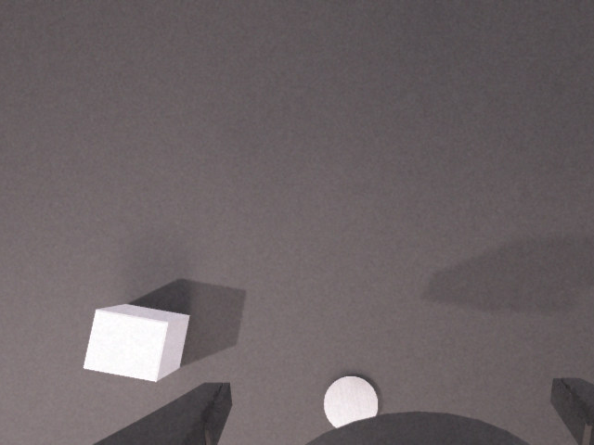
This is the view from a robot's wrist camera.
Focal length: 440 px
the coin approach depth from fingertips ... 4.9 centimetres.
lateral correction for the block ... Left.
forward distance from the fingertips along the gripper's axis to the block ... 4.1 centimetres.
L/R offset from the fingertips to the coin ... Left: 1.3 centimetres.
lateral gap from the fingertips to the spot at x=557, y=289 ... Right: 8.5 centimetres.
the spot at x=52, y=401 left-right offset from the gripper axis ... Left: 15.6 centimetres.
